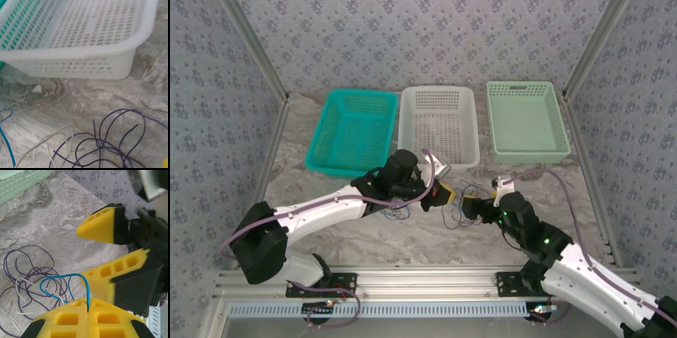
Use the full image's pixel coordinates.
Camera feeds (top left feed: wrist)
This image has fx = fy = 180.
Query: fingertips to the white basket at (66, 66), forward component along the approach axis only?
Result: Roughly 18.5 centimeters.
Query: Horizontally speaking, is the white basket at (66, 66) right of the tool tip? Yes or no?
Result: No.
